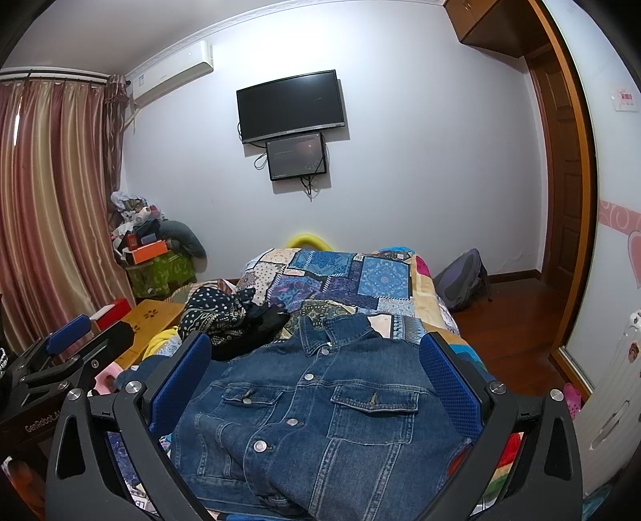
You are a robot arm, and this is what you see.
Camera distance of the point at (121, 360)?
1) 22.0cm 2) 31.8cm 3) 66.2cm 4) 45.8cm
3
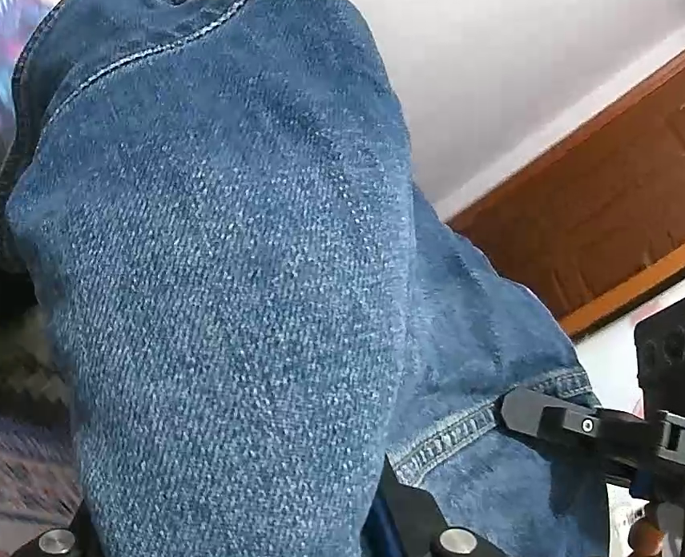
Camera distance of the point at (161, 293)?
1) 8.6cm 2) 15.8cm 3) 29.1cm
1
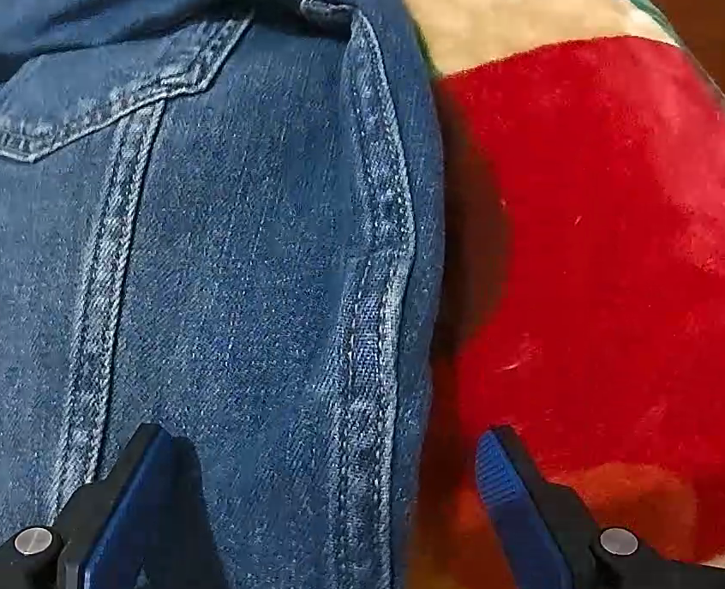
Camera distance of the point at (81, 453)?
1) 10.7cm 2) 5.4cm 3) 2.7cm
1
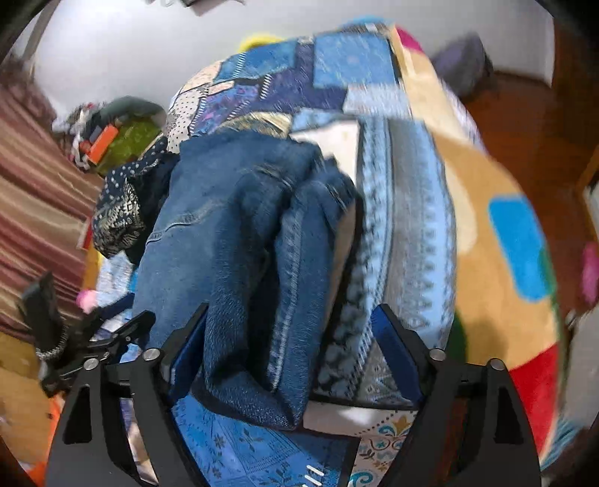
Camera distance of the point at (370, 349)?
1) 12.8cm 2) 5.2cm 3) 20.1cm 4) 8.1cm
1
